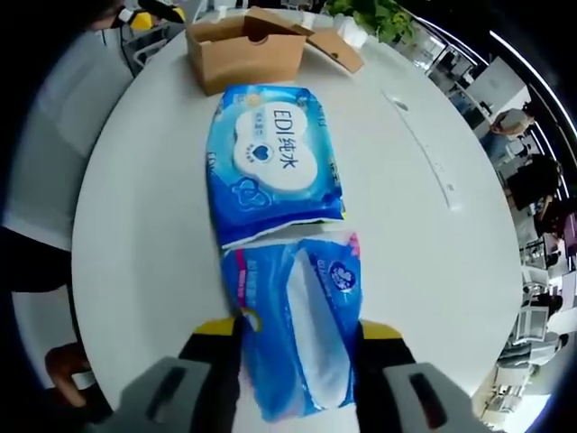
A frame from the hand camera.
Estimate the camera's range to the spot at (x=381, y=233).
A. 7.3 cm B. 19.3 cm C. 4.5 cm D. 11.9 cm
B.

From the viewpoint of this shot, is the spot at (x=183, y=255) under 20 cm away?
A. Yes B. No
A.

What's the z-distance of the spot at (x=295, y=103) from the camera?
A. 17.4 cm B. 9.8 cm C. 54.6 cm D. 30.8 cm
A.

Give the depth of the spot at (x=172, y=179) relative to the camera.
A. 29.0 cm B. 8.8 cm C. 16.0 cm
C.

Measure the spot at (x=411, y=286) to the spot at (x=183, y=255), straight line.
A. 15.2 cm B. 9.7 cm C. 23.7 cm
C.

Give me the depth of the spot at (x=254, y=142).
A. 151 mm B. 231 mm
A.

